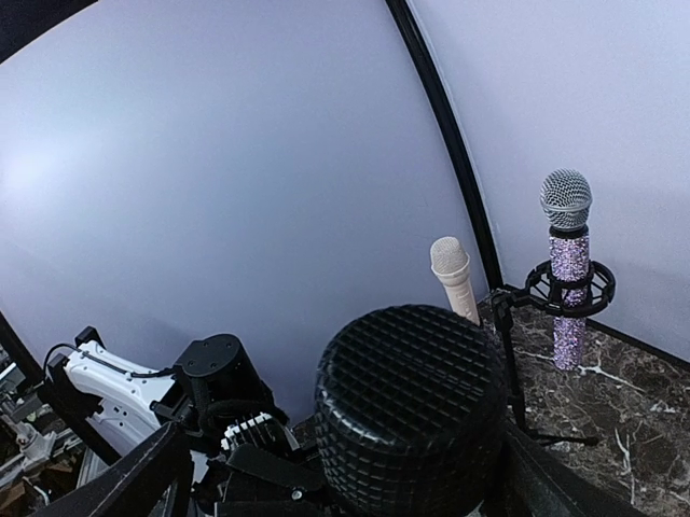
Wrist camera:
Prompt: Rotating the image by a half turn, which half holds the beige microphone at (449,257), left or right?
Response: Left.

Prompt: Suppose a person claims the glittering microphone at (566,196) is closer to the lens than the beige microphone at (449,257). Is that person right or wrong?
Response: Right.

Prompt: Pushing the glittering microphone at (566,196) in a straight line until it touches the beige microphone at (449,257): which way does the glittering microphone at (566,196) travel in the camera's view, left or right?
Response: Left.

Prompt: Turn this photo upside down. Is the gripper then to the right or left of the glittering microphone at (566,196)?
Response: Right.

